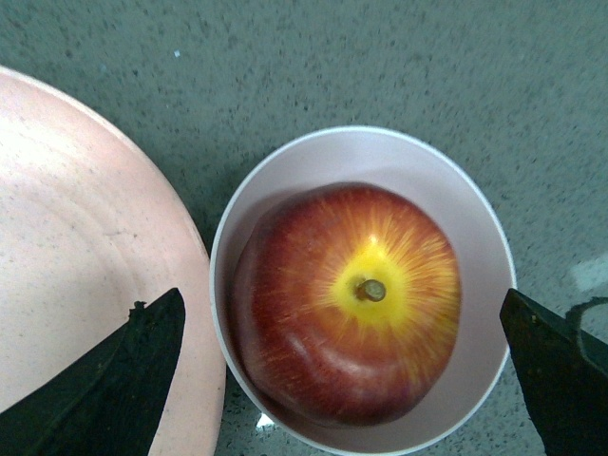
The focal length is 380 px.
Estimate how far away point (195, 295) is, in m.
0.142
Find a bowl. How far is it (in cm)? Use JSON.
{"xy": [387, 159], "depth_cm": 14.6}
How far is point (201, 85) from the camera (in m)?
0.187
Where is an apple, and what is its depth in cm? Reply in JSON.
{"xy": [345, 311], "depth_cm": 10.5}
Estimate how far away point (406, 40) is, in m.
0.227
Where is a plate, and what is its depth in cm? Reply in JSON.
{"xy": [100, 237], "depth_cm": 15.1}
